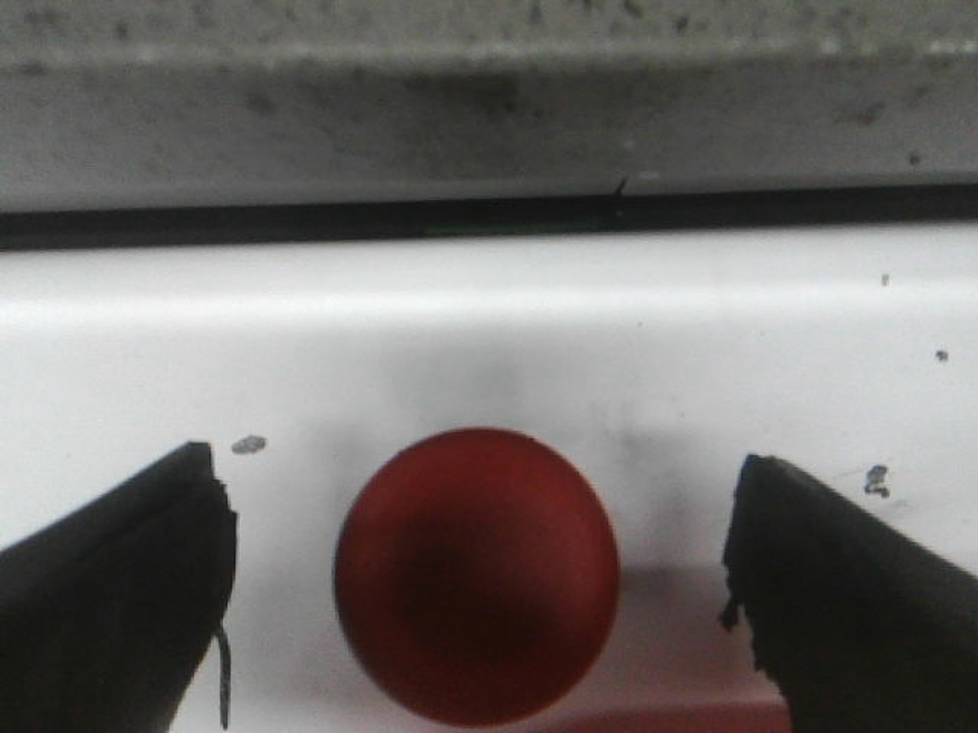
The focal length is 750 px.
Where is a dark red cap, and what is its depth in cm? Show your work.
Pixel: (476, 573)
Edge pixels: (333, 578), (619, 578)
Size in the image = 619 - 333 = 286 px
Physical size ≈ 4.4 cm
Depth = focal length · physical size / size in the image = 750 · 4.4 / 286 = 11.5 cm
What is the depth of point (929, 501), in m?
0.180
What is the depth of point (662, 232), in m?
0.195
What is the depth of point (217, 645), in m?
0.170
